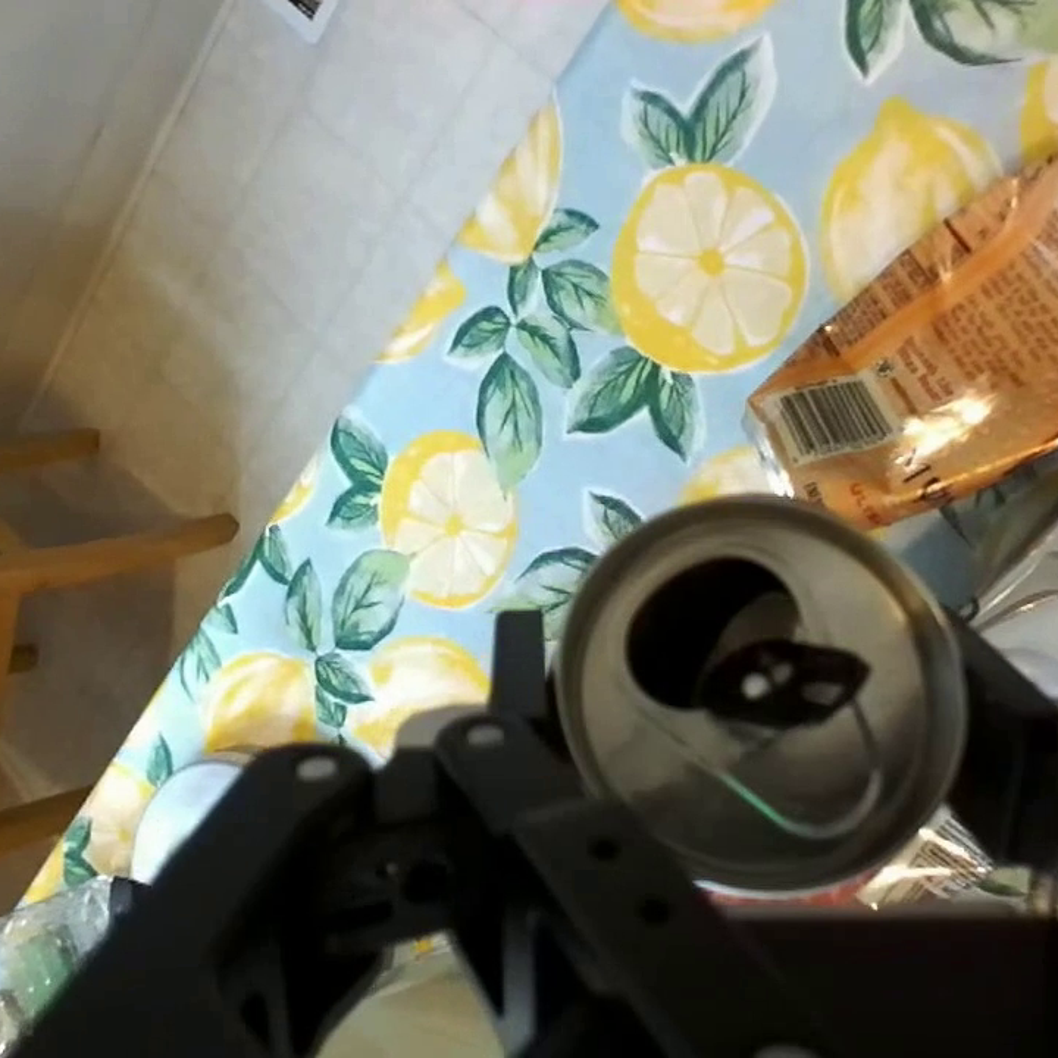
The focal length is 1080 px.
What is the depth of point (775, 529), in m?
0.145
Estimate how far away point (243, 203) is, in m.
1.456
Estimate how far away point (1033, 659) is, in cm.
31.0
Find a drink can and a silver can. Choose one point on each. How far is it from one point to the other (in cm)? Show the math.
Drink can: at (1052, 306), depth ≈ 31.3 cm
Silver can: at (779, 803), depth ≈ 13.2 cm
Offset across the image ≈ 15.6 cm
Depth offset = 31.3 - 13.2 = 18.1 cm
Straight-line distance = √(offset across the image² + depth offset²) = √(15.6² + 18.1²) = 23.9 cm
